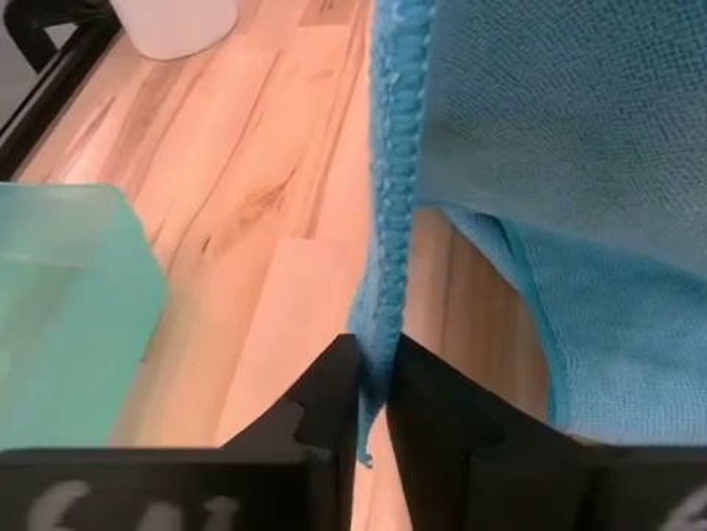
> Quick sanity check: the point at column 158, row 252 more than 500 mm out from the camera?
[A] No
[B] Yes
A
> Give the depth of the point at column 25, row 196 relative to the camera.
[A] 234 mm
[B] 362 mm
A
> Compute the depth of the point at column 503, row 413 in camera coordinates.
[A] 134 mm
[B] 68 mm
B
